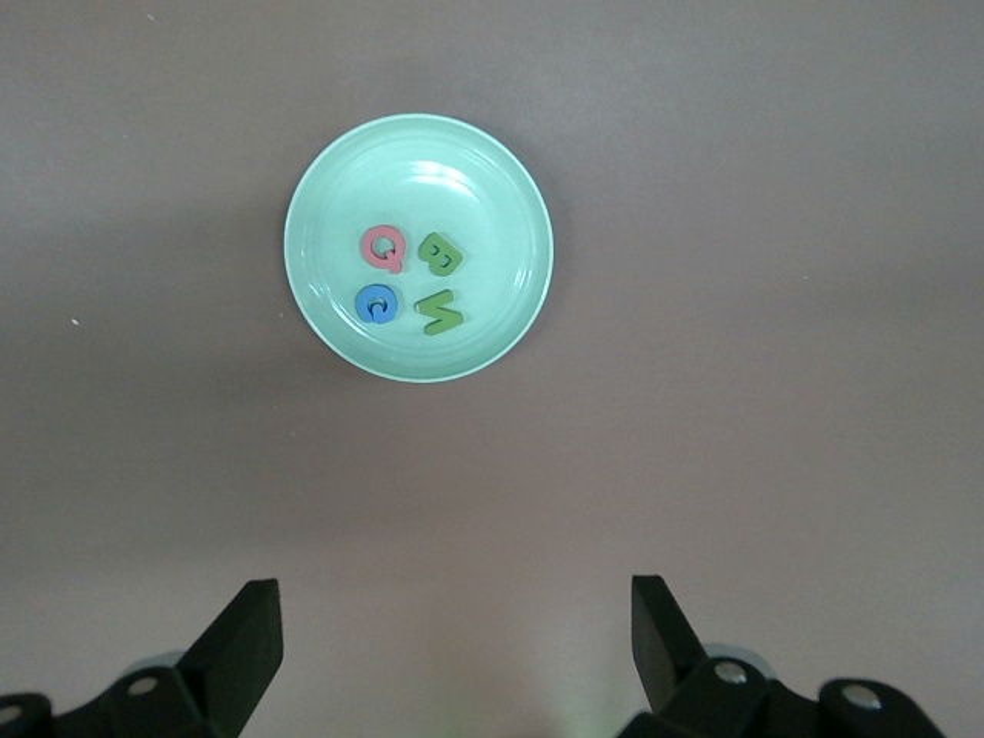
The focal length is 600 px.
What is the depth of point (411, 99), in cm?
42.9
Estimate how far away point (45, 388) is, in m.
0.476
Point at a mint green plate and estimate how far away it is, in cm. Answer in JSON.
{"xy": [422, 176], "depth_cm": 44.3}
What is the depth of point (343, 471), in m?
0.521
